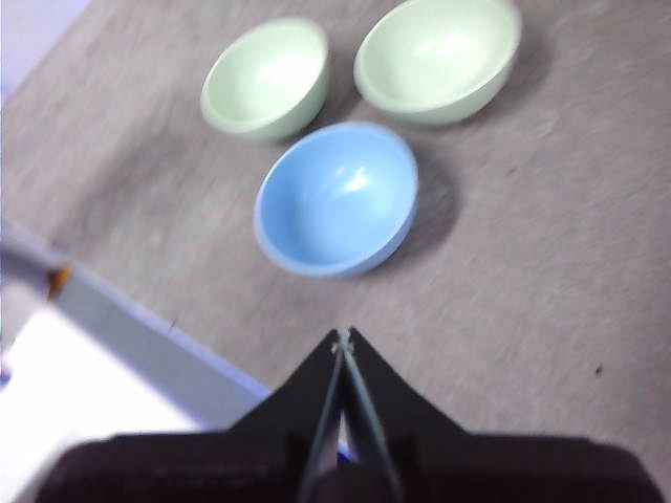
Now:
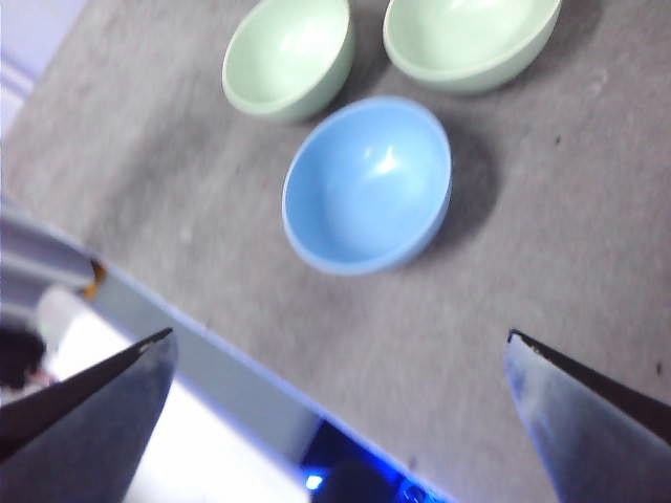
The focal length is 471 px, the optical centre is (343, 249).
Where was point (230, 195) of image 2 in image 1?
[203, 206]
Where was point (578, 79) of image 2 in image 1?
[530, 119]
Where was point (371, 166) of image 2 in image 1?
[342, 184]
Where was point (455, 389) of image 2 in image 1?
hidden
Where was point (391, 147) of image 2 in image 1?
[362, 168]
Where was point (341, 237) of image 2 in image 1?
[311, 246]
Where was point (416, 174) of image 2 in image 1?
[385, 192]
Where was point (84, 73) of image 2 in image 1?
[63, 86]
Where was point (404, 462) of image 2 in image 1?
hidden
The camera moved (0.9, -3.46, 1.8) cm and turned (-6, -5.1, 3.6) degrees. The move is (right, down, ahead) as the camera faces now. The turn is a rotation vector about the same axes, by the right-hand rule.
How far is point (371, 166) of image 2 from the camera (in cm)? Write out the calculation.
Same point in image 1: (342, 184)
Lens distortion: small
Corrected for the turn = (342, 184) rotated by (6, 5.1, -3.6) degrees = (379, 131)
Shift in y = 131 − 166 = -35 px
Pixels from centre = 131 − 249 = -118 px
Depth = (focal length × move down − pixels from centre × move ahead) / shift = (471 × (-3.46) − (-118) × 1.8) / (-35) = (-1629.66 − (-212.4)) / (-35) = -1417.26 / (-35) = 40.5 cm
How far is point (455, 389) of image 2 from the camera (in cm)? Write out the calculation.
Same point in image 1: hidden, so can't triangulate
Depth ≈ 32.6 cm
